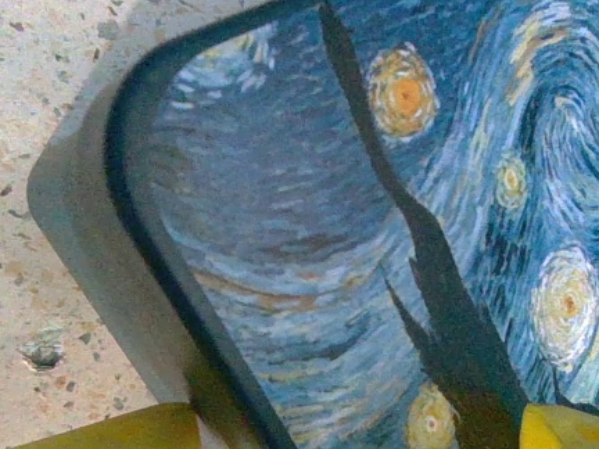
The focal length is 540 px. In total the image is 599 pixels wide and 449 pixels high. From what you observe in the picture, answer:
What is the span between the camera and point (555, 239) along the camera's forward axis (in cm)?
9.4

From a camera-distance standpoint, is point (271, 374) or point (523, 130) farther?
point (523, 130)

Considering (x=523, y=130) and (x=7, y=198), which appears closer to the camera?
(x=523, y=130)

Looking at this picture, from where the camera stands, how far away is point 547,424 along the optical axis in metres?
0.077

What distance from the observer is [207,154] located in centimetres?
5.8

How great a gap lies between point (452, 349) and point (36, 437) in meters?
0.090

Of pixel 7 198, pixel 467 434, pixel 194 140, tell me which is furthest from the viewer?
pixel 7 198

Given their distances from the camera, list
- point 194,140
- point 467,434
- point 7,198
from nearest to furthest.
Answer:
point 194,140
point 467,434
point 7,198

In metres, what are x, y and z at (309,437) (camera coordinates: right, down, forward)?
(0.001, 0.025, 0.064)

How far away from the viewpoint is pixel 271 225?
0.061 m

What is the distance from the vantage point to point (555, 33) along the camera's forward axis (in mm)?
94

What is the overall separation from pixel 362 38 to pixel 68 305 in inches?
3.46

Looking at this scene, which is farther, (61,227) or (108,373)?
(108,373)

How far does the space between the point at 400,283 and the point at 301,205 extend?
0.064 ft

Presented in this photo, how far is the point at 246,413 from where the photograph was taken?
0.061m

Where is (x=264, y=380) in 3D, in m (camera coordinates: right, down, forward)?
(-0.004, 0.017, 0.061)

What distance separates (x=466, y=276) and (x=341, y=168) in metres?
0.029

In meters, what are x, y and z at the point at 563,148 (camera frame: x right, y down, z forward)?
(0.049, -0.014, 0.096)

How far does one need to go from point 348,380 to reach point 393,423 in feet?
0.034

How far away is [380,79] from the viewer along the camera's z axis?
71 millimetres

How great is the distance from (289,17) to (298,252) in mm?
27

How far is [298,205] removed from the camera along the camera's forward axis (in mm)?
63

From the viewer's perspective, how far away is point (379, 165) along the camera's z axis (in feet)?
0.233
